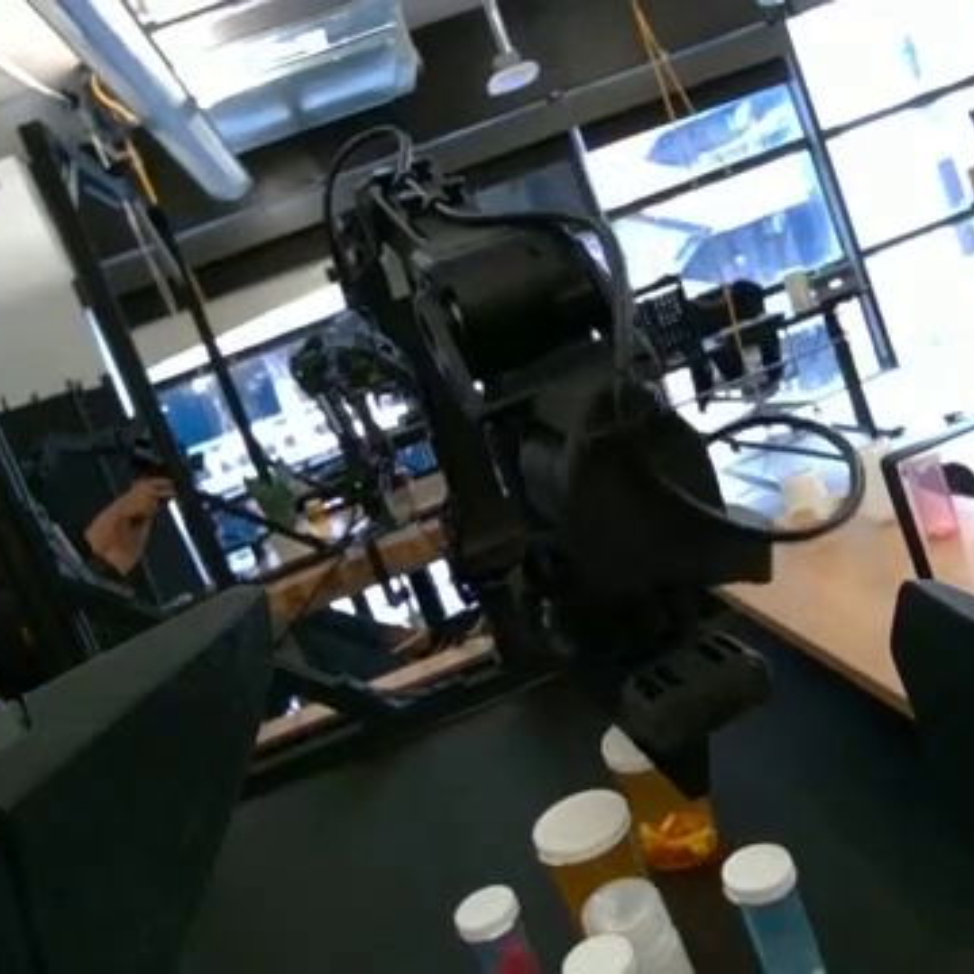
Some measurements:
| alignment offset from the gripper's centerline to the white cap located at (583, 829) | right by 14 millimeters / down by 218 millimeters |
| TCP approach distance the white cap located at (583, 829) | 211 millimeters |
